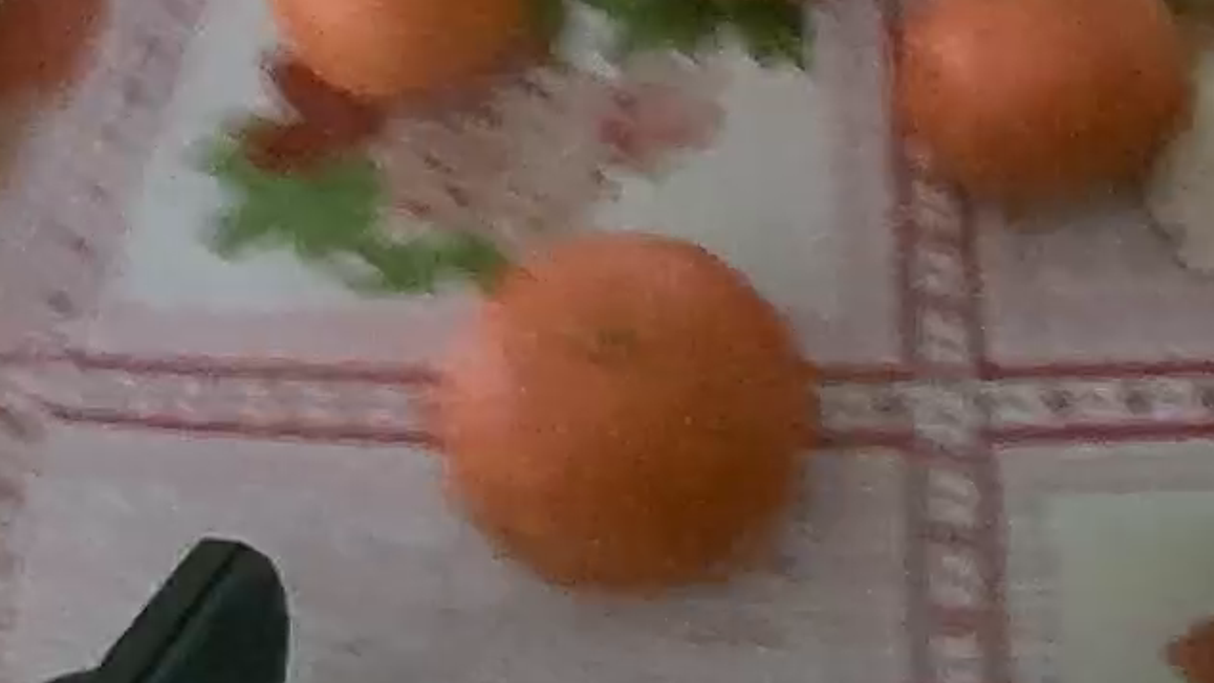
The small orange fruit @ x=624, y=396 is approximately 1.4 inches in width.
